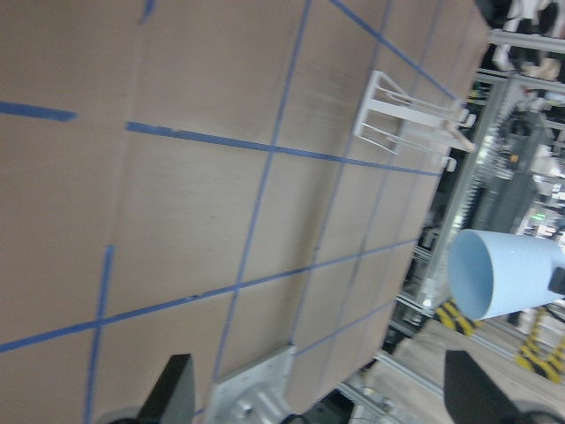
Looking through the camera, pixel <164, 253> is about 540 mm away.
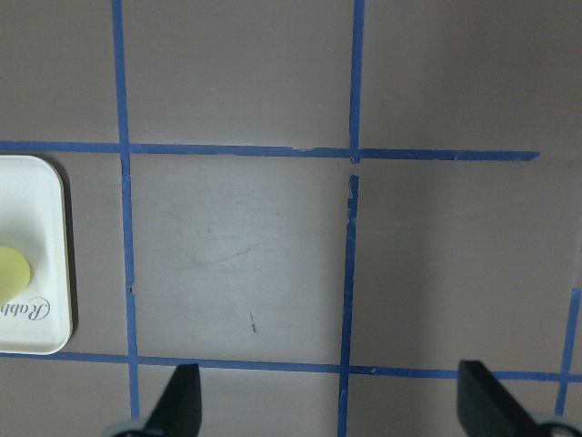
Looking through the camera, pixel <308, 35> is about 413 mm away.
